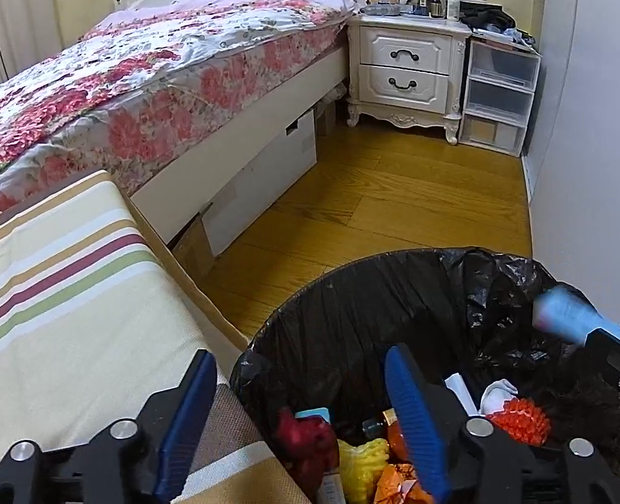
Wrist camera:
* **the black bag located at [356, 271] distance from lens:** 28.9 cm.
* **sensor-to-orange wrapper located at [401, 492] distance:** 19.2 cm.
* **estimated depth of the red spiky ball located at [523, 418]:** 20.8 cm.
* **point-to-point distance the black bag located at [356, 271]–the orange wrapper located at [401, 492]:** 16.9 cm.
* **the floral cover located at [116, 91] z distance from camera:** 57.1 cm.
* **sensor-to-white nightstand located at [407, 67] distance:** 141.6 cm.
